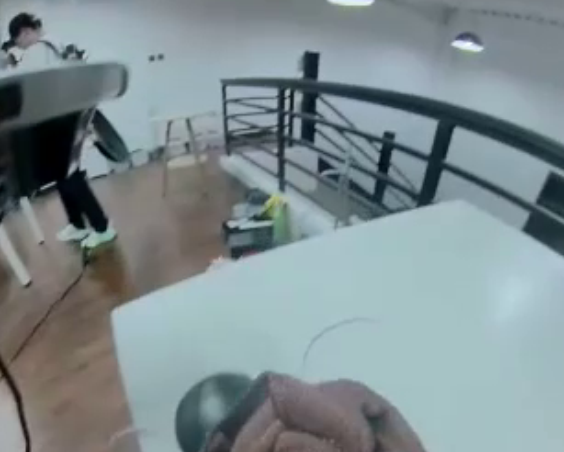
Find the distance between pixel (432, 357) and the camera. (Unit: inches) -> 9.7
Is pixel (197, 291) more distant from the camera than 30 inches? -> No.
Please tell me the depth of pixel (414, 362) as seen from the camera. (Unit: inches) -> 9.6
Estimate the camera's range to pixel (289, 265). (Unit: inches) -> 16.1
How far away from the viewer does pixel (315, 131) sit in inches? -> 156.1
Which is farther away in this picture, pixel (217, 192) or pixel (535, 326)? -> pixel (217, 192)
